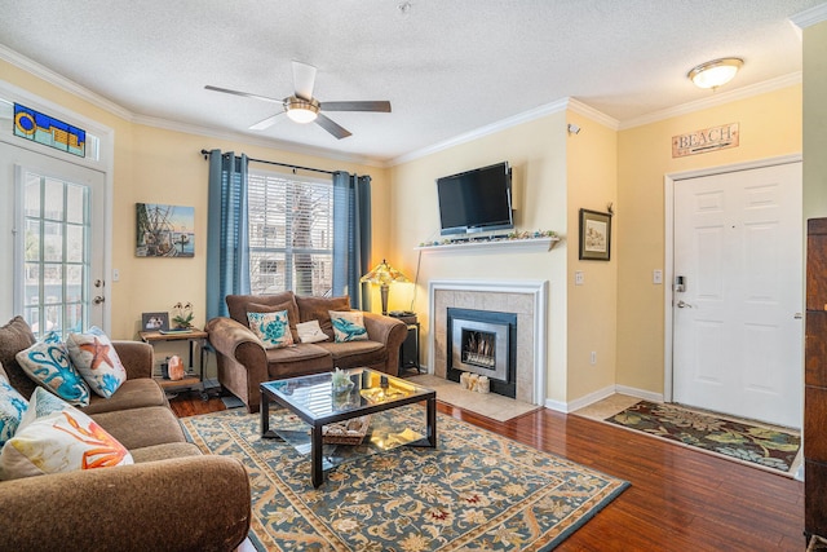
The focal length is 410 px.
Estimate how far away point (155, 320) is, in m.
3.900
